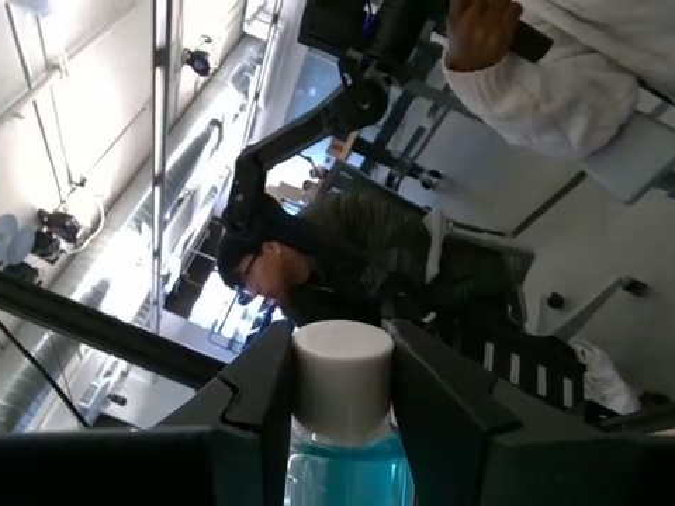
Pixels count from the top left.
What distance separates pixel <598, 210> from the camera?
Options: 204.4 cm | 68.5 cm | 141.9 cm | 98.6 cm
204.4 cm
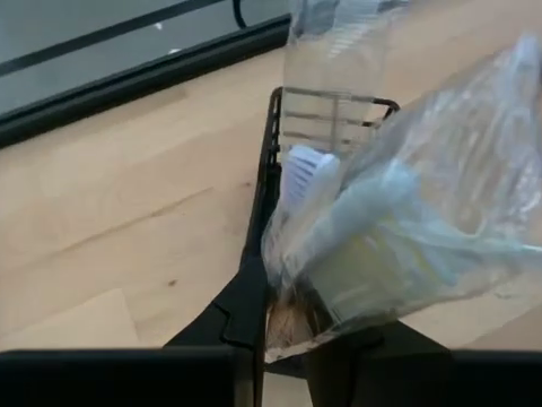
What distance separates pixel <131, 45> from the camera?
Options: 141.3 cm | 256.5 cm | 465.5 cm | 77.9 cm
141.3 cm
